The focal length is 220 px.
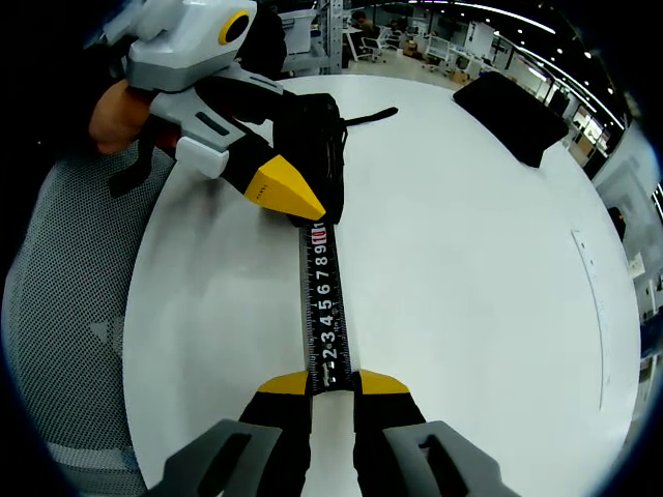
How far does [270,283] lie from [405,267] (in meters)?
0.10

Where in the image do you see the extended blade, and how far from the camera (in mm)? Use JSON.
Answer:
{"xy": [324, 312], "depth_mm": 117}

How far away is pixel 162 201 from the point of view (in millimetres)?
196

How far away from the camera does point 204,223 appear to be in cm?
17.8

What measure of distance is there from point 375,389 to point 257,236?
14.1 cm

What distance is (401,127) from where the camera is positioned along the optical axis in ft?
0.77

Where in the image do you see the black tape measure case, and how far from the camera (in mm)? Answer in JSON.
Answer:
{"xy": [311, 135], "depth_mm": 137}

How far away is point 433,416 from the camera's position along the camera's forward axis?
11.1cm

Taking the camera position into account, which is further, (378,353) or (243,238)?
(243,238)

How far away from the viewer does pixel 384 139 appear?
22.2 cm

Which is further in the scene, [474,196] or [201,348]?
[474,196]

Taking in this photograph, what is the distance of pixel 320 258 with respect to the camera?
13.2 centimetres

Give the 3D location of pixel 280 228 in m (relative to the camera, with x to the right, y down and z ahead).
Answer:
(-0.043, -0.027, 0.173)

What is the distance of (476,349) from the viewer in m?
0.13

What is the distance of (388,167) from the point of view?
0.659 ft

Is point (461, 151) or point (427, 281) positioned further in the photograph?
point (461, 151)

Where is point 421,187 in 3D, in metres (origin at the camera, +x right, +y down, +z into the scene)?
(0.084, -0.070, 0.189)

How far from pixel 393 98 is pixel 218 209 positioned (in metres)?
0.32

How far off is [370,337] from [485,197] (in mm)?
188
